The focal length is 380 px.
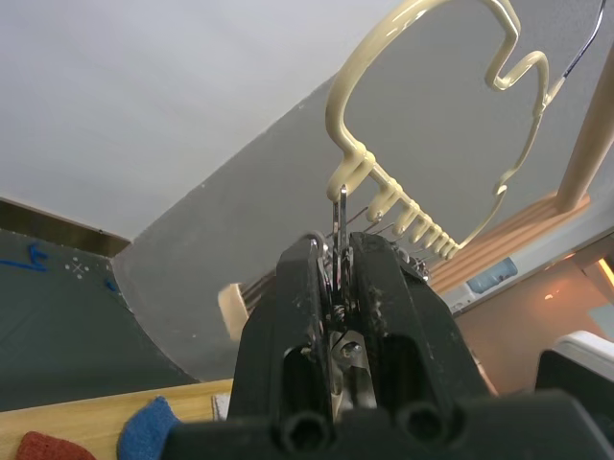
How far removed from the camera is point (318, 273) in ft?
0.286

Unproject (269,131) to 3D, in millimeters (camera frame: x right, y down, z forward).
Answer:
(-101, -251, 986)

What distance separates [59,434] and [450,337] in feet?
0.939

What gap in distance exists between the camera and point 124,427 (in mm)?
279

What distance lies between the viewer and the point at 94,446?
10.14 inches

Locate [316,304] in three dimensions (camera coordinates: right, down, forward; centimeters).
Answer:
(0.2, 1.4, 7.2)

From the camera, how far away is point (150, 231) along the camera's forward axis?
111.6 centimetres

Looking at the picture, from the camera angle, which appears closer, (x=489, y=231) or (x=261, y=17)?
(x=489, y=231)

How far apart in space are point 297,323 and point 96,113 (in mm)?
947

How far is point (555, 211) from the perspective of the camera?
47.3cm

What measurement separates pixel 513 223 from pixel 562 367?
1.233ft

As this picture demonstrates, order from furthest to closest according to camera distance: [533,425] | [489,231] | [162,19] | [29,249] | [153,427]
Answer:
1. [29,249]
2. [162,19]
3. [489,231]
4. [153,427]
5. [533,425]

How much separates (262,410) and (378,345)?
0.071 feet

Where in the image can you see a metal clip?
(341,216)

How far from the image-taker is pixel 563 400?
5.0cm

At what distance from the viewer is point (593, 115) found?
309mm

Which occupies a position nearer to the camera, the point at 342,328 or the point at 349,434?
the point at 349,434

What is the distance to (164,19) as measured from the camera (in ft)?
2.406
